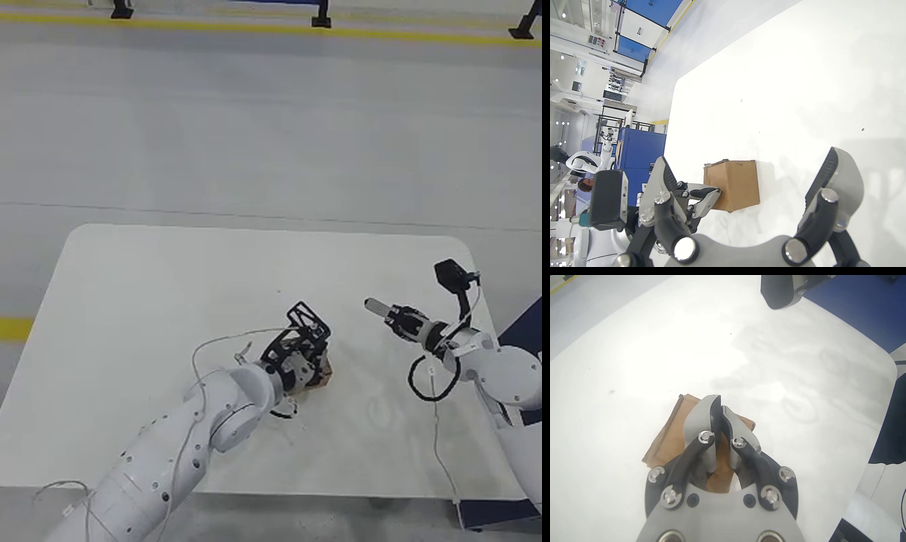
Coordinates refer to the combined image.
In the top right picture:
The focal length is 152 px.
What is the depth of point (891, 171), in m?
0.164
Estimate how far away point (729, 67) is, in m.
0.423
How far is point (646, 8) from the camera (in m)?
3.323
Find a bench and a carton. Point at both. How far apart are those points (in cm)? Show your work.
Bench: at (800, 83), depth ≈ 26.2 cm
Carton: at (734, 185), depth ≈ 26.5 cm
Gap across the image ≈ 21.2 cm
Depth gap = 26.5 - 26.2 = 0.3 cm
Distance = √(gap across the image² + depth gap²) = √(21.2² + 0.3²) = 21.2 cm
